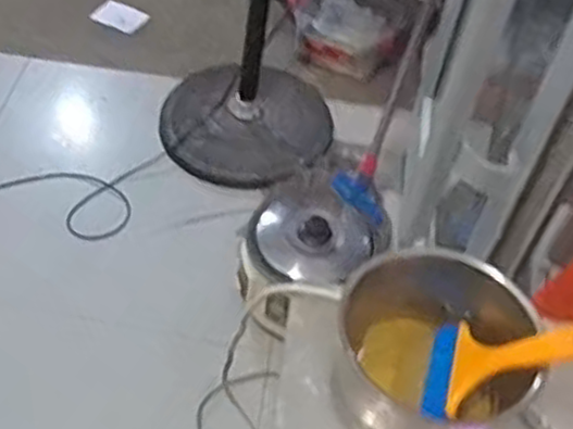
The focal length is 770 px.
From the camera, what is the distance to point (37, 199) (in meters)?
1.786

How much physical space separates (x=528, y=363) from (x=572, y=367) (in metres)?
0.178

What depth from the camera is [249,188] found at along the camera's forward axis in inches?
73.05

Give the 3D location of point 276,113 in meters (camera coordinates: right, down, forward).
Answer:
(-0.032, -0.259, 1.975)

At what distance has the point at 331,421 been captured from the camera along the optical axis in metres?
0.680

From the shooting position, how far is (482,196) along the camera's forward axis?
0.967 meters

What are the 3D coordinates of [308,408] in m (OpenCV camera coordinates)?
(0.017, 0.172, 0.691)

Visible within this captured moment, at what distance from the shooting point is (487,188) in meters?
0.960

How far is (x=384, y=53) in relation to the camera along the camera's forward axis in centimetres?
213.4

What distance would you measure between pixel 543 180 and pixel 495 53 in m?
0.143

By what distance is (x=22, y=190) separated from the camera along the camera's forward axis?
5.845 feet

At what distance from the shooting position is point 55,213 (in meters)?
1.779

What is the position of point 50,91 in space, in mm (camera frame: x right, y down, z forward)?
(-625, -326, 1962)

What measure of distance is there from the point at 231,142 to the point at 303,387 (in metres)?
1.259

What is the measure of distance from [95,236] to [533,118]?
3.820ft

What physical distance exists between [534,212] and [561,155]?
3.57 inches

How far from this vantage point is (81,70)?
2066mm
